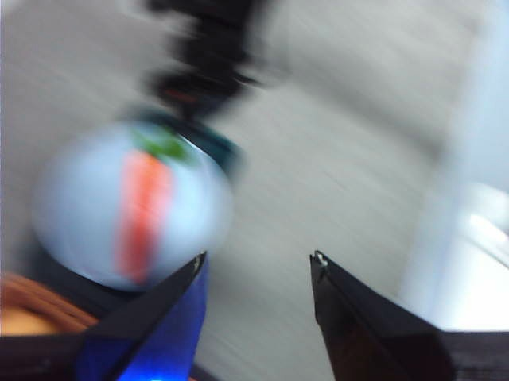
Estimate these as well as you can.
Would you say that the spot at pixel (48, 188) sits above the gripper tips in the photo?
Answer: Yes.
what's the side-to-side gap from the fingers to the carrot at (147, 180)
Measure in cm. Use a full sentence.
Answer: Lining my fingers up with the carrot at (147, 180) takes a sideways move of 14.7 centimeters left.
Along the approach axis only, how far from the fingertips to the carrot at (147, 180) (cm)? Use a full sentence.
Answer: Along where the gripper points, the separation between its tips and the carrot at (147, 180) is 33.7 centimeters.
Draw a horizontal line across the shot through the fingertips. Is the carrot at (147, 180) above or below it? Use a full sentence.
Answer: In the shot, the carrot at (147, 180) is above the fingertips.
